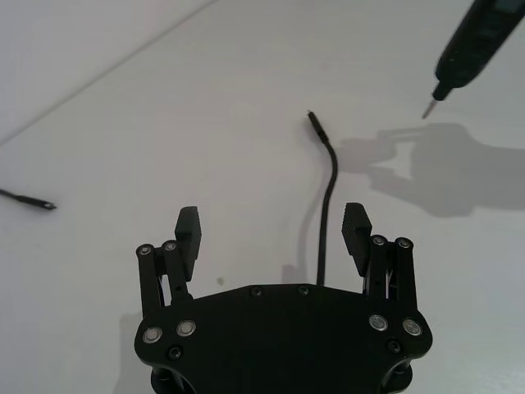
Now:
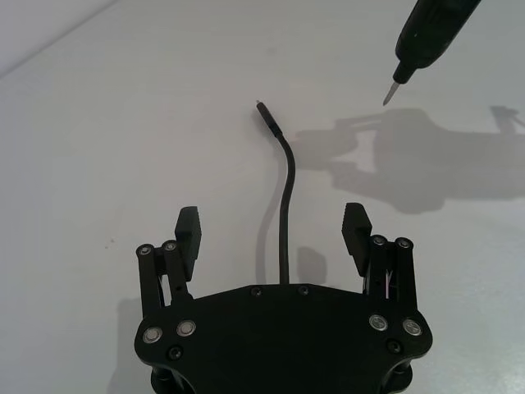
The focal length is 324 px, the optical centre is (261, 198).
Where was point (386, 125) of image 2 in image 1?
[426, 138]
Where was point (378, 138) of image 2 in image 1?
[417, 149]
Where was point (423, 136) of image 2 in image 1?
[461, 149]
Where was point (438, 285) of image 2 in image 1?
[462, 281]
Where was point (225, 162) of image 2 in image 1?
[276, 163]
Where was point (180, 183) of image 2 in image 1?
[237, 179]
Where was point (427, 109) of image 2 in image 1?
[468, 124]
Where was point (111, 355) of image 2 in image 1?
hidden
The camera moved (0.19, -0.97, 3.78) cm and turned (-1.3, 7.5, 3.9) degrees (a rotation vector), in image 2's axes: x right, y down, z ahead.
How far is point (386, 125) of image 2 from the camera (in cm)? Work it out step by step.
In image 1: (426, 138)
Lens distortion: small
Without the rotation = (426, 138) rotated by (1.3, -7.5, -3.9) degrees = (372, 125)
Shift in x = 372 - 386 = -14 px
Pixels from centre = 372 - 261 = 111 px
Depth = (focal length · move right - pixels from centre · move ahead) / shift = (324 · 0.19 - 111 · 3.78) / (-14) = (61.56 - 419.58) / (-14) = -358.02 / (-14) = 25.6 cm
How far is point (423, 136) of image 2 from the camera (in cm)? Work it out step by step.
In image 1: (461, 149)
Lens distortion: small
Without the rotation = (461, 149) rotated by (1.3, -7.5, -3.9) degrees = (404, 134)
Shift in x = 404 - 423 = -19 px
Pixels from centre = 404 - 261 = 143 px
Depth = (focal length · move right - pixels from centre · move ahead) / shift = (324 · 0.19 - 143 · 3.78) / (-19) = (61.56 - 540.54) / (-19) = -478.98 / (-19) = 25.2 cm
